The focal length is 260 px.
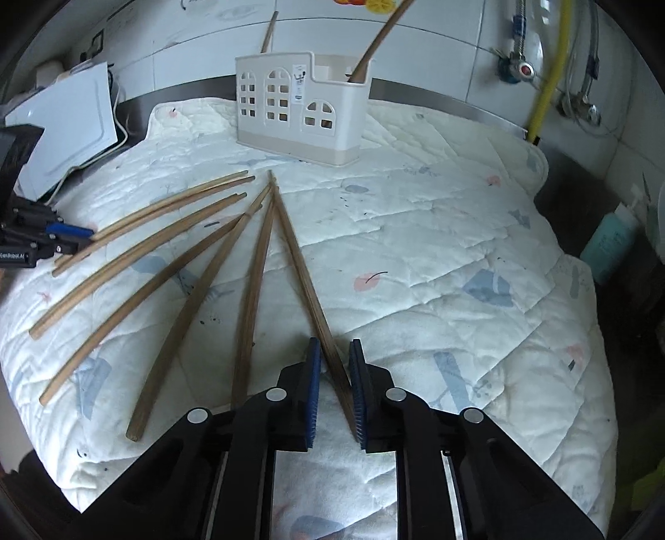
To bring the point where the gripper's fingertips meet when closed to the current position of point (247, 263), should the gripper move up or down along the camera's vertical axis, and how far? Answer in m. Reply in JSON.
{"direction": "up", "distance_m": 0.049}

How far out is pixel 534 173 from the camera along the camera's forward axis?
0.286 meters

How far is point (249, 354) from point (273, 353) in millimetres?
12

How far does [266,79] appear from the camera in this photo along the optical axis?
23.7cm

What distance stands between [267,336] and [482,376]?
0.400 feet

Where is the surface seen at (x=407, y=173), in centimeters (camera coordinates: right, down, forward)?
(9.7, -13.9, 29.6)

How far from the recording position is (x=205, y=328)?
0.127m

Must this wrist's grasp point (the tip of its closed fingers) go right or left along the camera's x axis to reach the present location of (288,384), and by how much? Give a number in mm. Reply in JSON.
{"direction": "left", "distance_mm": 17}

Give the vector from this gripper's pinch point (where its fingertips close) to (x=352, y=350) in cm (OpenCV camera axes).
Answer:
(0.8, -0.6, -1.7)

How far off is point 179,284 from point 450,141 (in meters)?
0.386

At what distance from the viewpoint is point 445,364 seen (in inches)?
4.90

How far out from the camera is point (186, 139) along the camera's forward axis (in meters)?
0.360

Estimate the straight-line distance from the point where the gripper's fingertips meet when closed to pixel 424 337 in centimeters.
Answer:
5.2

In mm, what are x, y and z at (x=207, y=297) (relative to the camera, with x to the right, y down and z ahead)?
(-75, 9, 141)

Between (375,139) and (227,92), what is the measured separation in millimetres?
288

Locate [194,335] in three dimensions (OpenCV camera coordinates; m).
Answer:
(-0.075, 0.029, 0.123)

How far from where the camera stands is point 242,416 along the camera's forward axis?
6.6cm

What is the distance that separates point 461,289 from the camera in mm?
164

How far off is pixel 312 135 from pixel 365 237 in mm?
166

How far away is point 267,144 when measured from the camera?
1.000 ft

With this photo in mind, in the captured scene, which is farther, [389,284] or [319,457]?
[389,284]

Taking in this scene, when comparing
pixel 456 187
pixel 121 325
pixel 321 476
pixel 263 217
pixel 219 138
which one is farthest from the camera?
pixel 219 138

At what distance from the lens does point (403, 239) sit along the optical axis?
197 mm

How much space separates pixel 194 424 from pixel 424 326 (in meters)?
0.126

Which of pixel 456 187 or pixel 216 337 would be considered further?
pixel 456 187

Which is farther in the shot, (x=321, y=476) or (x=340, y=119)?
(x=340, y=119)

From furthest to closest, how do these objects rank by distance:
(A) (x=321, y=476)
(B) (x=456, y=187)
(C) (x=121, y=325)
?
(B) (x=456, y=187), (C) (x=121, y=325), (A) (x=321, y=476)
